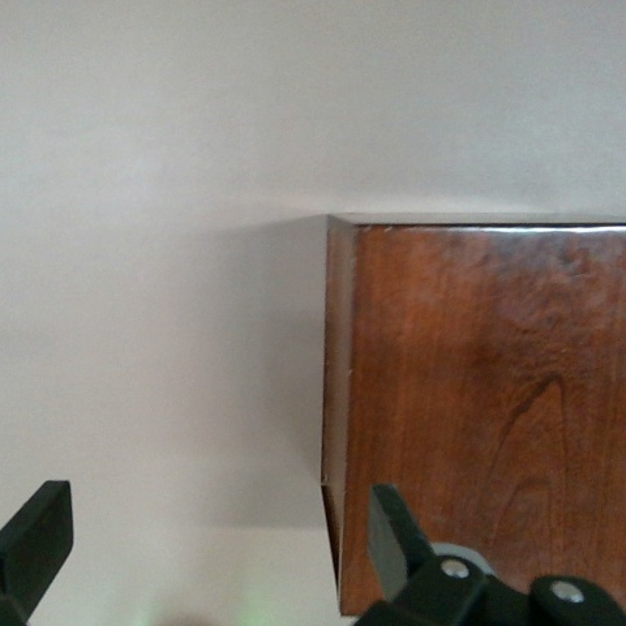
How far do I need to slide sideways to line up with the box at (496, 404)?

That's 20.1 centimeters to the right.

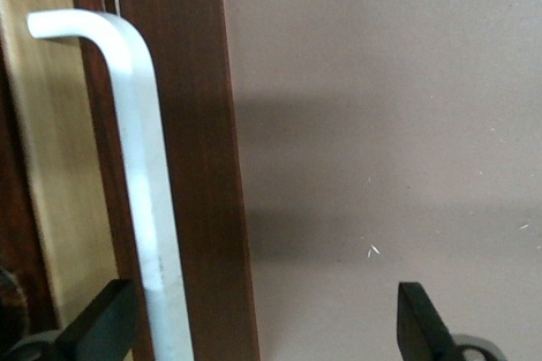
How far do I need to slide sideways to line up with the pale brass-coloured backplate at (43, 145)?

That's 6.3 centimeters to the left.

